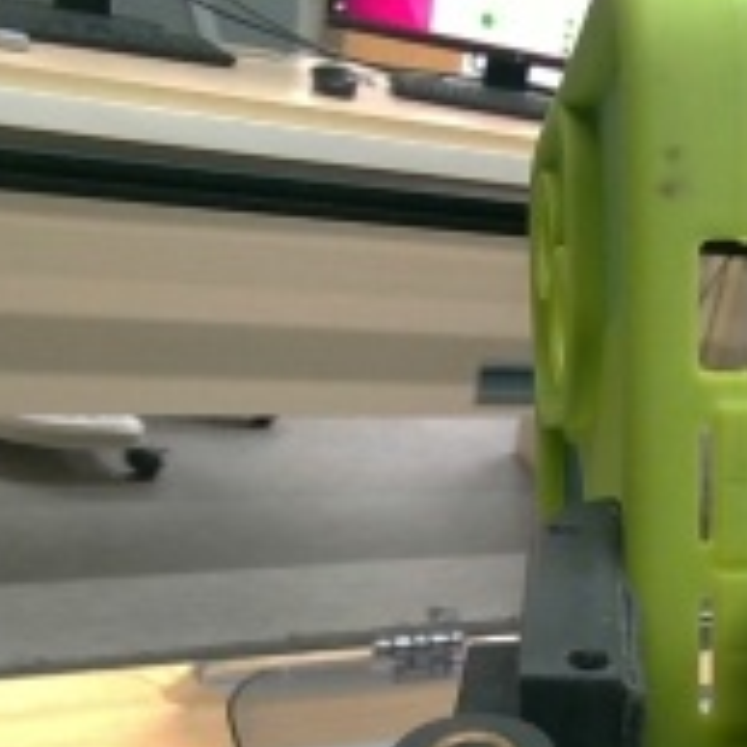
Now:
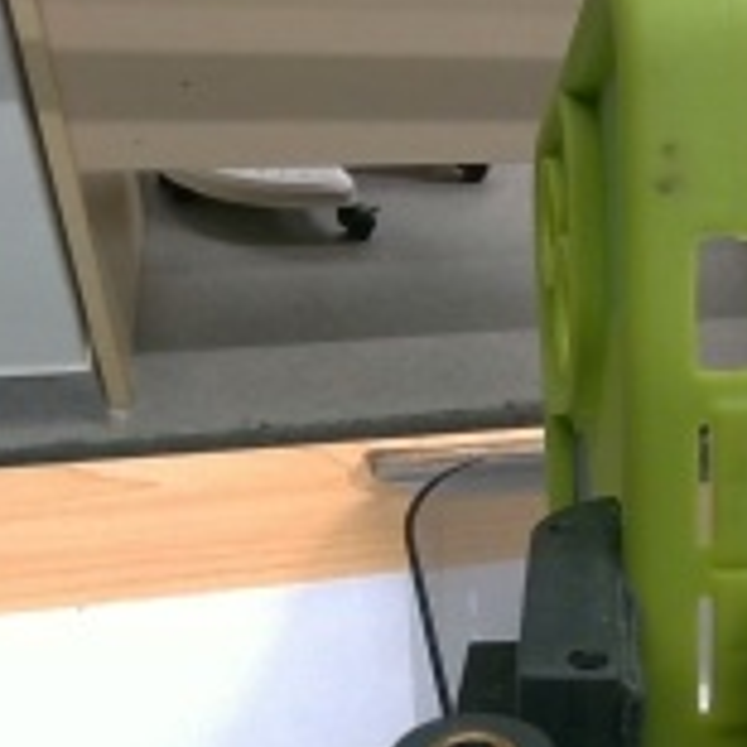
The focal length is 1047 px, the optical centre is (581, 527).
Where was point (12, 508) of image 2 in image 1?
out of view
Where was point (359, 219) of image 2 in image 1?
[146, 460]
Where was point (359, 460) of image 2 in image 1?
[166, 679]
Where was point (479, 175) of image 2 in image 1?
[268, 423]
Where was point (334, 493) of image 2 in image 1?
[146, 707]
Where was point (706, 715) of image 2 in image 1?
moved
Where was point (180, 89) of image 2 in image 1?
out of view
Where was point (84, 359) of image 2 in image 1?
out of view
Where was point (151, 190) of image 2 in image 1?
out of view
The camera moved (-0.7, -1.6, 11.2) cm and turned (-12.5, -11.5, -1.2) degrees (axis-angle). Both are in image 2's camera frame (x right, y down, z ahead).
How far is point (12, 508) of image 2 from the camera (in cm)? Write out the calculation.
In image 1: out of view, so can't triangulate
Estimated depth ≈ 35.8 cm
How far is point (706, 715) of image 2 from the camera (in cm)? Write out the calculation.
In image 1: it moved, so can't triangulate
Estimated depth ≈ 9.3 cm
